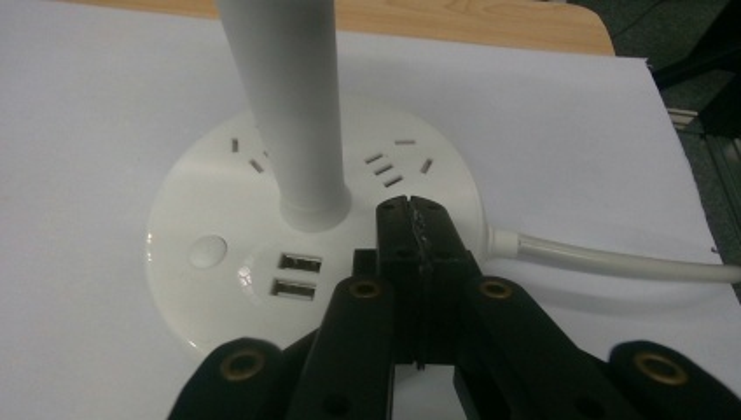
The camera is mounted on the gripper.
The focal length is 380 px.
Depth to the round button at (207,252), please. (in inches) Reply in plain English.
The range from the camera to the round button at (207,252) is 4.8 in.
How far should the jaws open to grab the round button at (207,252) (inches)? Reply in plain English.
The real width of the round button at (207,252) is roughly 0.5 in.
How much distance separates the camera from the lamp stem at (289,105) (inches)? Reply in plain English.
Measured from the camera, the lamp stem at (289,105) is 3.4 in away.
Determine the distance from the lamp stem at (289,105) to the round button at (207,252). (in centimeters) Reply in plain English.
The round button at (207,252) lies at a distance from the lamp stem at (289,105) of about 6.2 cm.
